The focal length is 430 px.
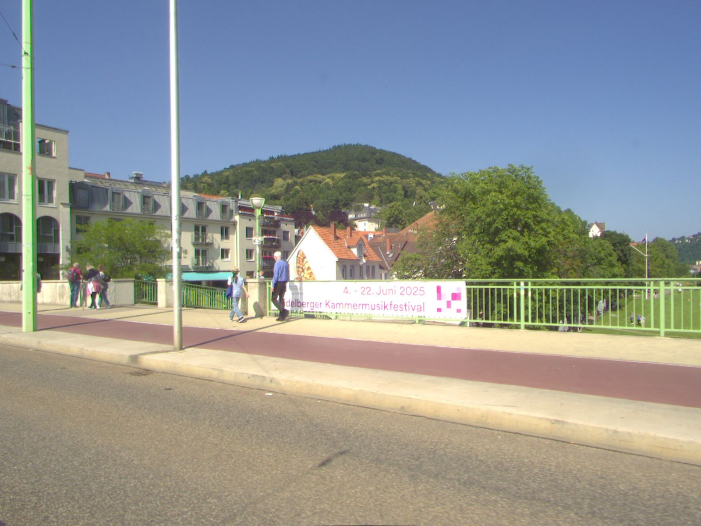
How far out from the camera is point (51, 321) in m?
13.1

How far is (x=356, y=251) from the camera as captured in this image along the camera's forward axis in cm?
5492

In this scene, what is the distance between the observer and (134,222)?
3956cm

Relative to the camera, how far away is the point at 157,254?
39807 mm

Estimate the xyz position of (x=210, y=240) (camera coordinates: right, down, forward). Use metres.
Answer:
(-17.04, -2.65, 53.23)

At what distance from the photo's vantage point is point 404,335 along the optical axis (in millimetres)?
8737

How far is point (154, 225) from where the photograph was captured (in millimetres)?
41173

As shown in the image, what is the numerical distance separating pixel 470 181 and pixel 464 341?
2793 centimetres

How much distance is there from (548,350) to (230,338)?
19.9 ft

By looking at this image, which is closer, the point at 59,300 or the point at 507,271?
the point at 59,300

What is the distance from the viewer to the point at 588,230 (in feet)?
159

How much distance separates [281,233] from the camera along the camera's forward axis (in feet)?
203

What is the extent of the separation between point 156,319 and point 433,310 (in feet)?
26.9

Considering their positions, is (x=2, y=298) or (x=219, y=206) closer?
(x=2, y=298)

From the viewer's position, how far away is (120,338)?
31.0ft

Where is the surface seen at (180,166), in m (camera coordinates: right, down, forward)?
(-3.10, -1.69, 8.00)

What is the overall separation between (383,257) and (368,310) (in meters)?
56.2

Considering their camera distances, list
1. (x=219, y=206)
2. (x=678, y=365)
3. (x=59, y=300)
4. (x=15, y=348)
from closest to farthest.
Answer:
1. (x=678, y=365)
2. (x=15, y=348)
3. (x=59, y=300)
4. (x=219, y=206)

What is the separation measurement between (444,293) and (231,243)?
160 ft

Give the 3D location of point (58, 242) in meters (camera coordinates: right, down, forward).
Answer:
(-27.26, -1.86, 41.09)

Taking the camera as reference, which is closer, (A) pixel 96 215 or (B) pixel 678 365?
(B) pixel 678 365

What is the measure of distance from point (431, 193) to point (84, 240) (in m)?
29.5

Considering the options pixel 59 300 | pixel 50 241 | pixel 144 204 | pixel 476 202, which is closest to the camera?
pixel 59 300
